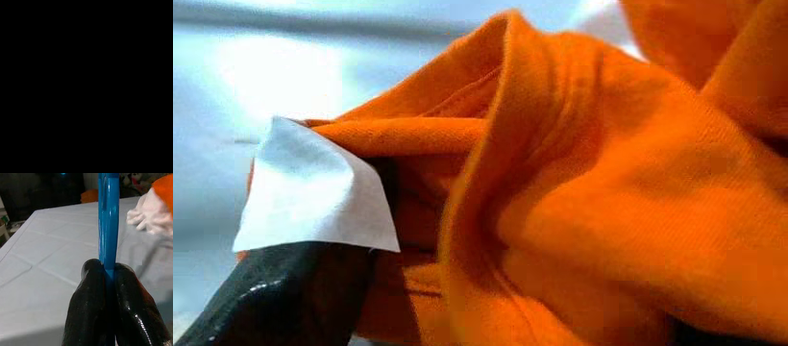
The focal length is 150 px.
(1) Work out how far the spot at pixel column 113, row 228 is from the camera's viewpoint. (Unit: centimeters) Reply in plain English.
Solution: Approximately 7.5 centimeters.
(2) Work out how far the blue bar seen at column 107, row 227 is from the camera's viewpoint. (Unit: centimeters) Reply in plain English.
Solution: Approximately 7.6 centimeters.
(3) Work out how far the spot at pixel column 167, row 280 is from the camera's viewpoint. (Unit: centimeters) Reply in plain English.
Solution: Approximately 16.8 centimeters.
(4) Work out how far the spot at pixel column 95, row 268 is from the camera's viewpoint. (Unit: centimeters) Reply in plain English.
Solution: Approximately 7.7 centimeters.
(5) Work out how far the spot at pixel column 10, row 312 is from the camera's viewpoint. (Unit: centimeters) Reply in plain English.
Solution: Approximately 15.5 centimeters.
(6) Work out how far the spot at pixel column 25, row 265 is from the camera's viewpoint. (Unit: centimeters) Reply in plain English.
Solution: Approximately 24.3 centimeters.
